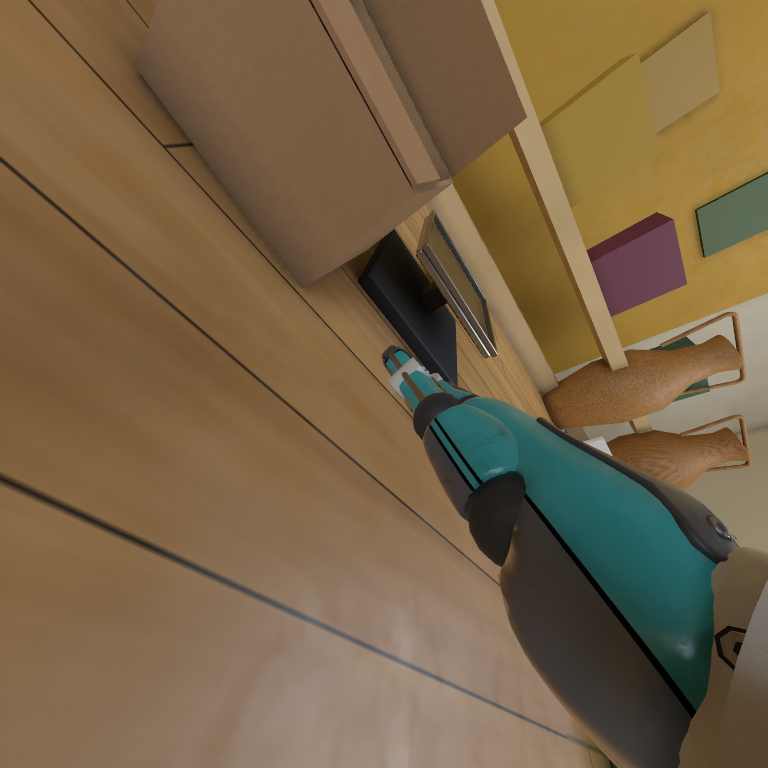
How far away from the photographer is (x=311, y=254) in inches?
8.71

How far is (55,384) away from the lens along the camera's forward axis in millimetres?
105

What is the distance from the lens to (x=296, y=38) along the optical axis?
0.514 ft

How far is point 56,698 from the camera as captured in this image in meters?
0.081

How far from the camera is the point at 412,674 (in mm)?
178

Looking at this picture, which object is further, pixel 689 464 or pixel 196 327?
pixel 689 464

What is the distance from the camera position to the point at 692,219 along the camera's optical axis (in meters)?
1.227

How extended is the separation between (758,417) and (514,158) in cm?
213.7

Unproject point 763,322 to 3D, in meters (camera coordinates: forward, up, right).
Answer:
(1.481, 0.299, 1.847)

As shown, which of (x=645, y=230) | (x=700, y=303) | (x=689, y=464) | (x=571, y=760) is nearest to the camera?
(x=571, y=760)

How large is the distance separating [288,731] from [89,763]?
0.066 metres

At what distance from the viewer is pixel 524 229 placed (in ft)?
4.407

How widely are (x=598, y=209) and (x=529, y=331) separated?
0.646 m

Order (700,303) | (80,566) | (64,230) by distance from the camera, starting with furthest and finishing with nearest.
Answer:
(700,303) > (64,230) > (80,566)

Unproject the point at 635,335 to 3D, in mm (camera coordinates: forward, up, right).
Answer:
(1567, 250, 1295)

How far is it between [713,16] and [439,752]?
177.9cm

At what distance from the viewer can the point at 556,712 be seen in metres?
0.300

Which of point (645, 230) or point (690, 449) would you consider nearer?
point (645, 230)

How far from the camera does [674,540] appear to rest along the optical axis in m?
0.037

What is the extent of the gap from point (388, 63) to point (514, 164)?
4.073 feet

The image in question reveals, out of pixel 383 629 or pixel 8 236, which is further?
pixel 383 629

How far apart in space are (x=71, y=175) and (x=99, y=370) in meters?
0.096

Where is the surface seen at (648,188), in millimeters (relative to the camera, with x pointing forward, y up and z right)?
(1187, 763, 1032)
